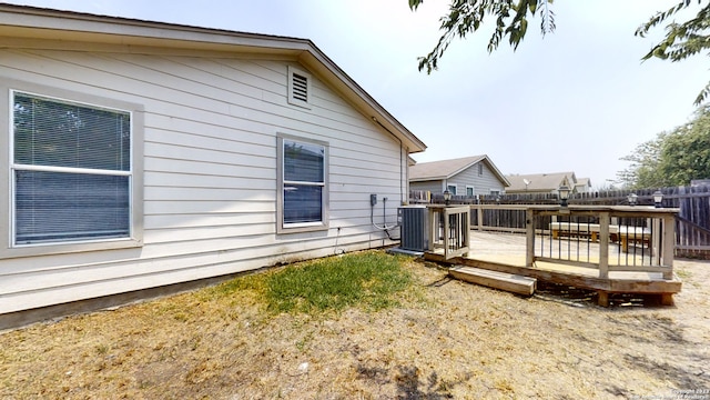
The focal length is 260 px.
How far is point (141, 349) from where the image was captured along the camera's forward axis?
257cm

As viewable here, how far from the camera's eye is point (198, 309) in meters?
3.40

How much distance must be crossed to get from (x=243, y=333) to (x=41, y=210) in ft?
8.77

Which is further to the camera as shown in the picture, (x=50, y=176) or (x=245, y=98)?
(x=245, y=98)

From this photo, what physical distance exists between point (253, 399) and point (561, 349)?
2851 millimetres

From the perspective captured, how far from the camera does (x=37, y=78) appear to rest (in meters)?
2.92

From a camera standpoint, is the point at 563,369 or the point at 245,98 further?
the point at 245,98

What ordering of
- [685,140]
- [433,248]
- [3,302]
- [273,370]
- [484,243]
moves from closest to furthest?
[273,370]
[3,302]
[433,248]
[484,243]
[685,140]

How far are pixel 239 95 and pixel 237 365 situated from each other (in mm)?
4120

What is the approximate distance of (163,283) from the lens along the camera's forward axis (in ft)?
12.2

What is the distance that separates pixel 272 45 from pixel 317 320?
181 inches

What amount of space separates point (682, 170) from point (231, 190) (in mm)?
28148

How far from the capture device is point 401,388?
6.55 feet

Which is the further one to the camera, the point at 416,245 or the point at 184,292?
the point at 416,245

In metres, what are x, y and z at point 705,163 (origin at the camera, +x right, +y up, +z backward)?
(22.27, 2.29, -16.59)

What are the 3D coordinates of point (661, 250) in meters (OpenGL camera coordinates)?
(4.58, -0.75, -3.89)

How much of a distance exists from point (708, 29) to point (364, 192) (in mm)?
5332

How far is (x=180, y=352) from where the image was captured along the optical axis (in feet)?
8.23

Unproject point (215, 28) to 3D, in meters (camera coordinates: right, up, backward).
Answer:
(-2.15, 2.64, -4.02)

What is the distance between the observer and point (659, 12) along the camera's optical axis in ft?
7.52

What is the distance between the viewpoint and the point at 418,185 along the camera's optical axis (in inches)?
712

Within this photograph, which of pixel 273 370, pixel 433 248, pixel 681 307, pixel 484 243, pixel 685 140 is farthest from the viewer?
pixel 685 140

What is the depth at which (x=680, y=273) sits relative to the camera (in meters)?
5.12
